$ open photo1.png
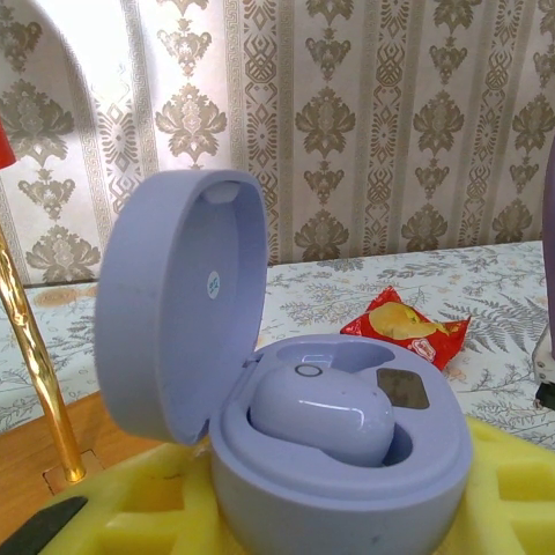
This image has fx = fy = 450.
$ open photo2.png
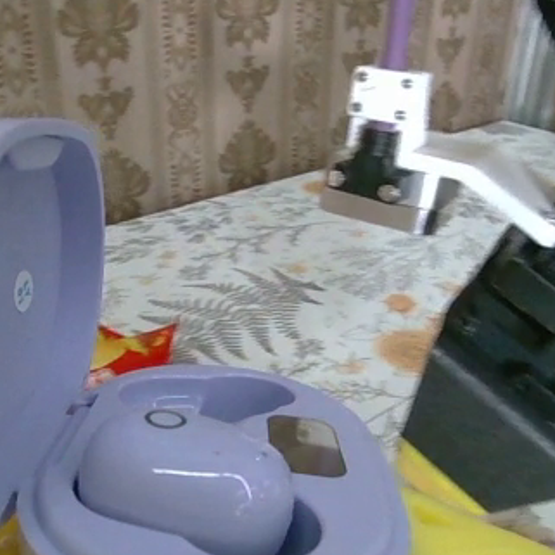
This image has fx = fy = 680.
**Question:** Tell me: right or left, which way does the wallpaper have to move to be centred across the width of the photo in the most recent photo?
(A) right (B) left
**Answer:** (A)

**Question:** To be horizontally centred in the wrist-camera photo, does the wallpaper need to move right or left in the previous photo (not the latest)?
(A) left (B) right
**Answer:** (A)

